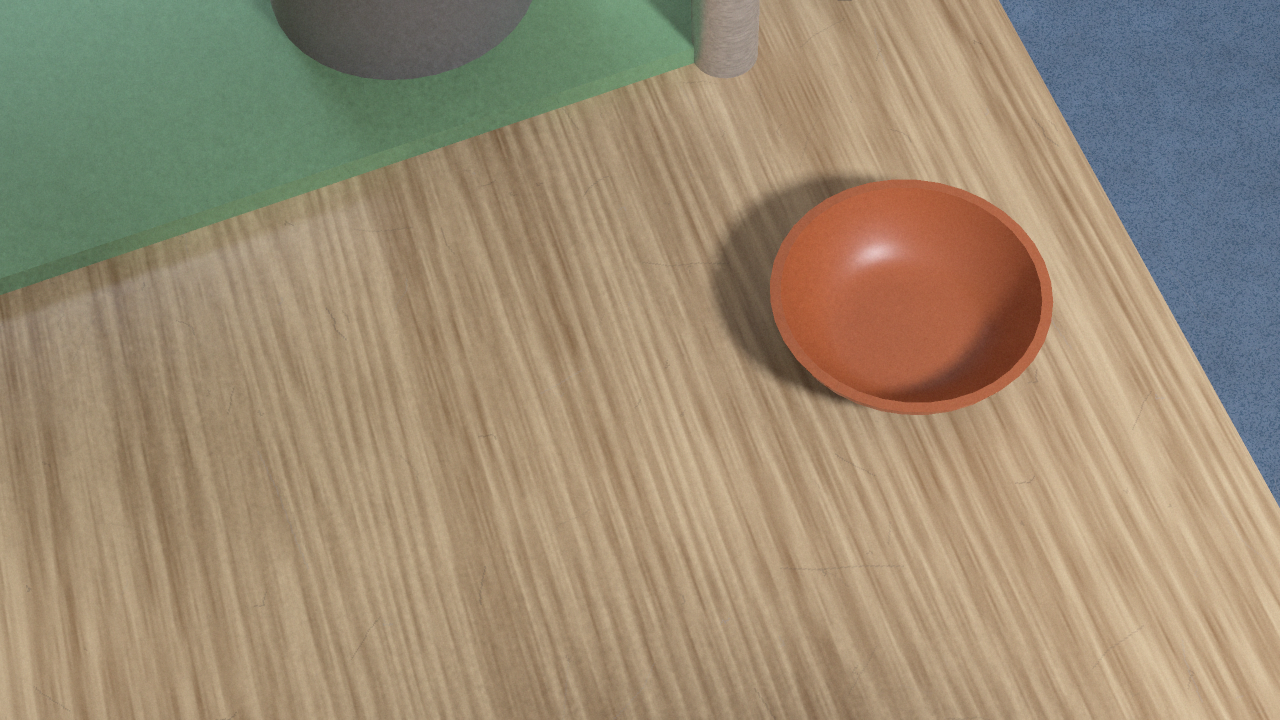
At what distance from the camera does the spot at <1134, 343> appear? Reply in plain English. Its depth is about 22.1 inches.
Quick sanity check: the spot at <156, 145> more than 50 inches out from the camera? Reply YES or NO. NO
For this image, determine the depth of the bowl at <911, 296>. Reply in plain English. Looks like 22.3 inches.
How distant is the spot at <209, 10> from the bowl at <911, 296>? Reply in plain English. About 9.5 inches.
